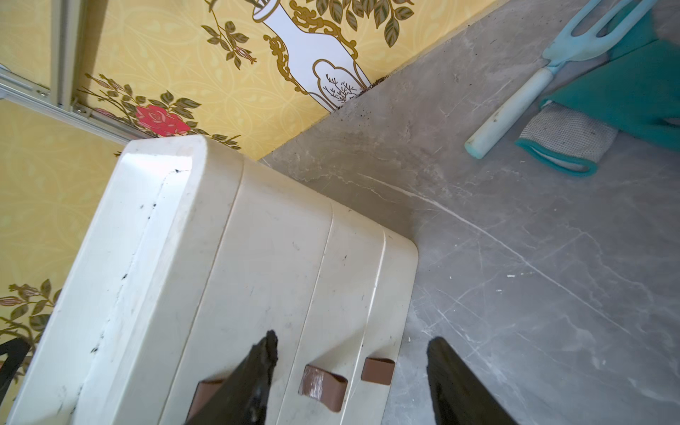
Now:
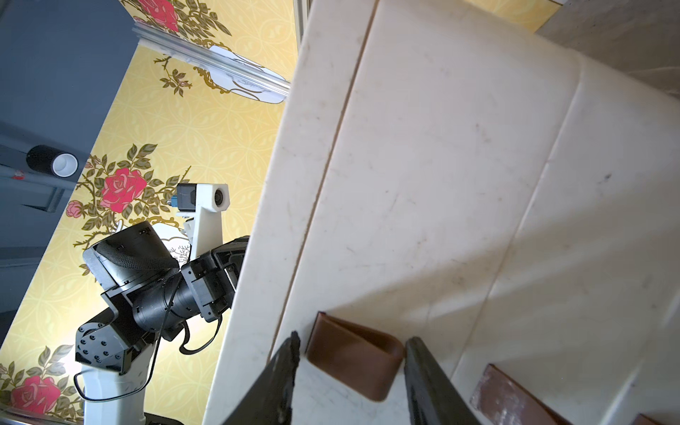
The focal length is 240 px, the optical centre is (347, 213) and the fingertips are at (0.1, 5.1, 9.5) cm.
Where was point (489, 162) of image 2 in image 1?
[300, 259]
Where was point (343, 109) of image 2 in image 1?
[219, 244]
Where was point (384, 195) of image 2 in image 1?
[245, 289]
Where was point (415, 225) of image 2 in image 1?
[263, 301]
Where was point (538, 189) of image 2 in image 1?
[321, 268]
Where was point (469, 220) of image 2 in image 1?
[291, 291]
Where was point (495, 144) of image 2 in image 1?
[301, 250]
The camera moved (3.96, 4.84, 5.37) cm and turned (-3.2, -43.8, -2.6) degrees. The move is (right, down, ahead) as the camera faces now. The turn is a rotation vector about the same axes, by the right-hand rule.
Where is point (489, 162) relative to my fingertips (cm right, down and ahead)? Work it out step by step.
Same point in image 1: (300, 259)
Lens distortion: small, but non-square pixels can throw off triangulation
Depth by eye ≈ 9.0 cm
Right of the camera = (x - centre x) * depth / focal length = (489 - 347) * 9.0 / 240 = 5.3 cm
Down from the camera = (y - centre y) * depth / focal length = (162 - 213) * 9.0 / 240 = -1.9 cm
From the fingertips = (right, down, depth) - fingertips = (5.3, -1.9, 9.0) - (0.1, 5.1, 9.5) = (5.2, -7.0, -0.5) cm
Between the fingers? no
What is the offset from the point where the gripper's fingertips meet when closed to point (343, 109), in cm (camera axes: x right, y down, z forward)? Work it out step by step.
Same point in image 1: (219, 244)
Lens distortion: small, but non-square pixels can throw off triangulation
Depth by eye ≈ 8.7 cm
Right of the camera ≈ -0.1 cm
Down from the camera ≈ -3.5 cm
From the fingertips = (right, down, depth) - fingertips = (-0.1, -3.5, 8.7) - (0.1, 5.1, 9.5) = (-0.2, -8.6, -0.8) cm
Between the fingers? no
